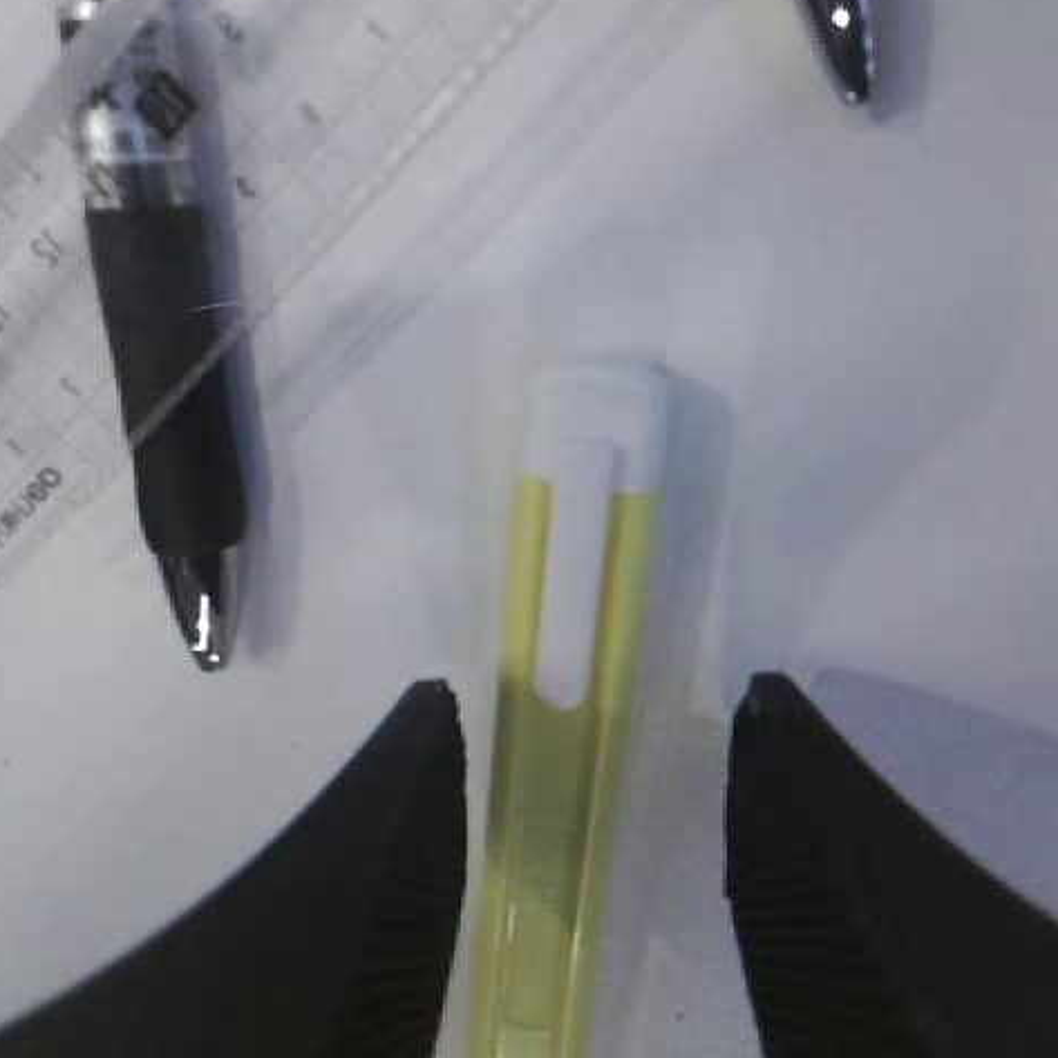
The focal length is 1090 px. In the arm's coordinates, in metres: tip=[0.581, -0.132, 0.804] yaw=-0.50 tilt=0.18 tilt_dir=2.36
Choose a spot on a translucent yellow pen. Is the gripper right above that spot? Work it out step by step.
Translucent yellow pen: at (560, 768)
Where the gripper would land: (588, 707)
Error right in the image ≈ -0.002 m
Error up in the image ≈ -0.008 m
Image right, in the arm's axes = (cos(yaw), sin(yaw)) = (cos(-0.50), sin(-0.50)) = (0.878, -0.479)
Image up, in the arm's axes = (-sin(yaw), cos(yaw)) = (0.479, 0.878)
Move = error right * image right + error up * image up = -0.002 * (0.878, -0.479) + (-0.008) * (0.479, 0.878) = (-0.006, -0.006) m
Goal = tip + move = (0.581, -0.132) + (-0.006, -0.006) = (0.575, -0.138) m
Length of the move = sqrt((-0.006)^2 + (-0.006)^2) = 0.008 m
Lined up (within 0.02 m)? 0.008 < 0.02, so yes
